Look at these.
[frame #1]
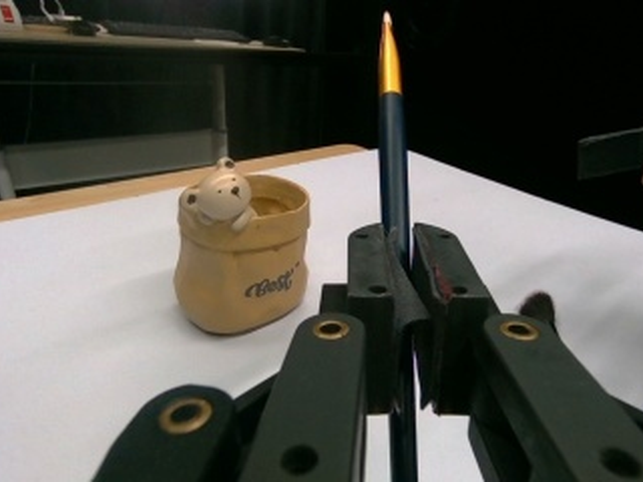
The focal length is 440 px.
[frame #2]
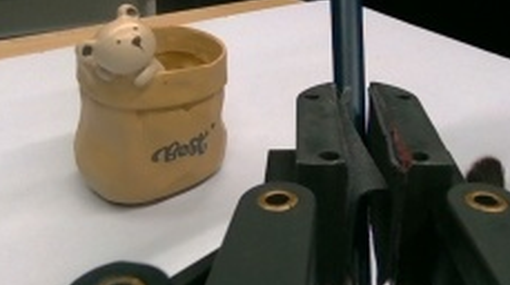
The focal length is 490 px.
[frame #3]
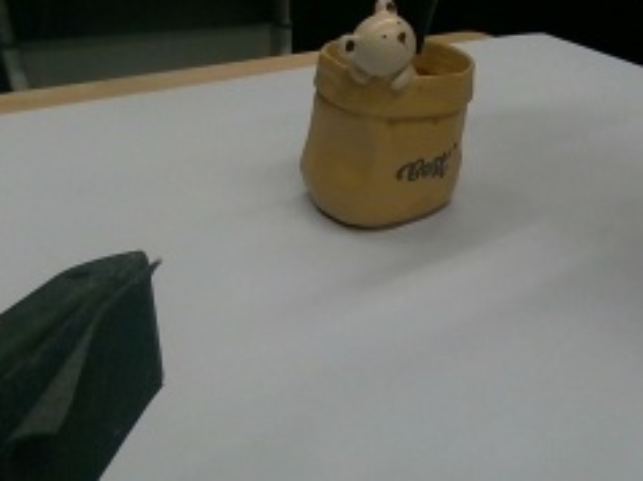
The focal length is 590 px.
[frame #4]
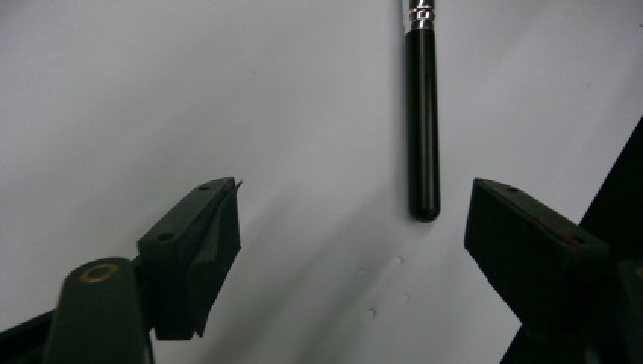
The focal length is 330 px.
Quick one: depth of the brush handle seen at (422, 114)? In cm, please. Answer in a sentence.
It's about 13 cm away.
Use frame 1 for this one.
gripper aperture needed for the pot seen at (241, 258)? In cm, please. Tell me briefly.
7 cm or so.
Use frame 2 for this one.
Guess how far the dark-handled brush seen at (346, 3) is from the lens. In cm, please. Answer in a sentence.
I'd estimate 10 cm.
